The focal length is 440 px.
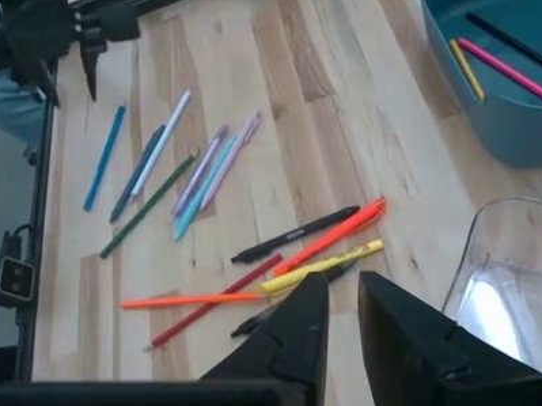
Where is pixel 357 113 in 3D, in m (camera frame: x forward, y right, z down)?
(0.513, 0.102, -0.105)

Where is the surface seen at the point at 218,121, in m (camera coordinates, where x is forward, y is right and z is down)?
(0.570, -0.066, -0.104)

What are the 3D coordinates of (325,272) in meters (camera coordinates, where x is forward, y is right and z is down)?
(0.432, 0.054, 0.068)

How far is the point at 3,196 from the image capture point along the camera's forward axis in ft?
6.036

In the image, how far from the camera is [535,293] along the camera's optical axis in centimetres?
37.0

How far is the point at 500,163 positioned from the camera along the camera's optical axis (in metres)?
0.434

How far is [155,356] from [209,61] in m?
0.396

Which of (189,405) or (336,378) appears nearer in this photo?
(189,405)

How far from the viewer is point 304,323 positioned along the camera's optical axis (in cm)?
7.5

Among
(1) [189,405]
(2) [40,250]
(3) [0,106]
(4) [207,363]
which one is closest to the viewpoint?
(1) [189,405]

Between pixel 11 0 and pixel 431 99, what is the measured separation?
440 mm

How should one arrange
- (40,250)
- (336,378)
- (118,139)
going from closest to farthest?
(336,378) → (40,250) → (118,139)

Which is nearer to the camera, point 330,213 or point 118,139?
point 330,213

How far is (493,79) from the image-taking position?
0.476m

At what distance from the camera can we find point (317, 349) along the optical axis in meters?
0.067

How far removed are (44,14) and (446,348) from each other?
1.586 feet

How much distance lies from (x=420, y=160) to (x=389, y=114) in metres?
0.072

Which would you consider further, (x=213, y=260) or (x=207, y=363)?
(x=213, y=260)

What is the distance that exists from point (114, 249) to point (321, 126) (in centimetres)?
28.1

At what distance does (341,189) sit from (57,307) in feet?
1.135

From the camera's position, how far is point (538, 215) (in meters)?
0.399

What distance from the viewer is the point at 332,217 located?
45.5cm

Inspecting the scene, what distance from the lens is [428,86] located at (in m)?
0.502
